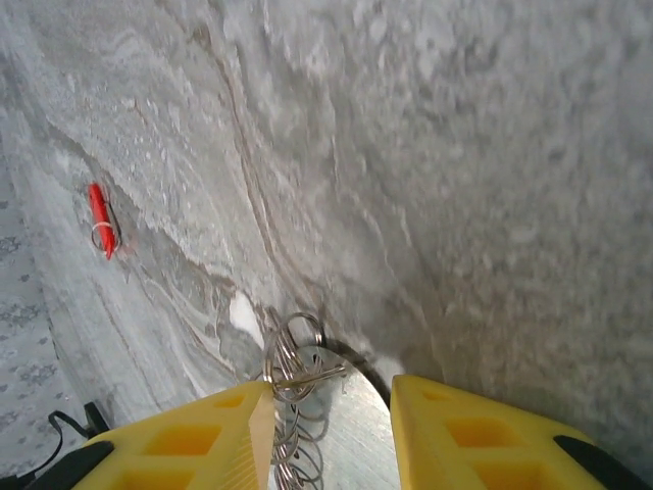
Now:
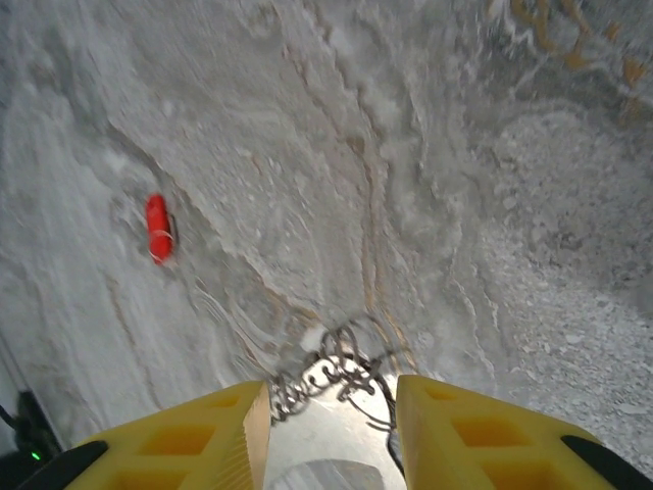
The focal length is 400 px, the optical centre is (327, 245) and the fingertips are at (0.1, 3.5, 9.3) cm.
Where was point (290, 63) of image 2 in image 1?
out of view
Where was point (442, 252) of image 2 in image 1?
[320, 150]
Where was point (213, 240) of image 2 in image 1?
[139, 218]
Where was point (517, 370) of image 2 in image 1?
[451, 308]
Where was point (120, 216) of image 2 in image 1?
[82, 217]
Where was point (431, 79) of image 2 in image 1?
out of view
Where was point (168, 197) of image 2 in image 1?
[101, 183]
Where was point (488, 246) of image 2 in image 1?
[369, 117]
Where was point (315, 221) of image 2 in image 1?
[199, 160]
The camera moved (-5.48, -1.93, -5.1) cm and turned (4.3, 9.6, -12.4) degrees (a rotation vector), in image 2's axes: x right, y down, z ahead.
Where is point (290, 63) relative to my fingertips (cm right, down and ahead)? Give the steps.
In image 1: out of view, so can't triangulate
Estimated depth: about 18.5 cm
Right of the camera = (x - centre x) * depth / focal length = (290 - 327) * 18.5 / 400 = -1.7 cm
Down from the camera = (y - centre y) * depth / focal length = (63 - 245) * 18.5 / 400 = -8.4 cm
From the fingertips = (right, down, depth) - fingertips = (-1.7, -8.4, 18.5) - (0.1, 3.5, 9.3) = (-1.8, -11.9, 9.2) cm
If I closed now, would that point be between the fingertips? no
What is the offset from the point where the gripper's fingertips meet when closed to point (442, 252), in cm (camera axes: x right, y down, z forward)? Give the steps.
In image 1: (320, 150)
Lens distortion: small
Without the rotation = (320, 150) rotated by (-4.3, -9.6, 12.4) degrees = (271, 174)
Shift in x = 271 - 442 = -171 px
Pixels from centre = 271 - 327 = -56 px
Depth = (focal length * move right - pixels from centre * move ahead) / shift = (400 * (-5.48) - (-56) * (-5.1)) / (-171) = (-2192 - 285.6) / (-171) = -2477.6 / (-171) = 14.5 cm
Right of the camera = (x - centre x) * depth / focal length = (442 - 327) * 14.5 / 400 = 4.2 cm
Down from the camera = (y - centre y) * depth / focal length = (252 - 245) * 14.5 / 400 = 0.3 cm
From the fingertips = (right, down, depth) - fingertips = (4.2, 0.3, 14.5) - (0.1, 3.5, 9.3) = (4.1, -3.2, 5.2) cm
If I closed now, would that point be between the fingertips? no
